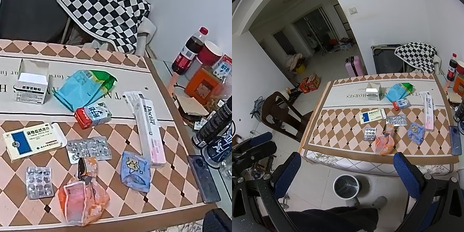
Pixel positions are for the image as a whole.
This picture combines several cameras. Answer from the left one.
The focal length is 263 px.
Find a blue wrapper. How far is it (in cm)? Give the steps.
Pixel: (135, 170)
Opposite edges: (132, 189), (139, 155)
Apparent size = sqrt((139 - 132)^2 + (189 - 155)^2) = 35 px
Physical size: about 8.7 cm
Distance = focal length * physical size / apparent size = 263 * 8.7 / 35 = 65.4 cm
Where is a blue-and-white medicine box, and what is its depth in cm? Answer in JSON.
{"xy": [33, 140], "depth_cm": 59.4}
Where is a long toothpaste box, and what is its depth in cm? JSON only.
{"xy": [150, 127], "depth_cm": 70.9}
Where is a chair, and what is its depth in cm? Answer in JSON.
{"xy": [31, 12], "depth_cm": 130.6}
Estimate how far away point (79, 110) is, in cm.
67.2
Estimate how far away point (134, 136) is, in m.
0.723
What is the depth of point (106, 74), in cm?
75.6
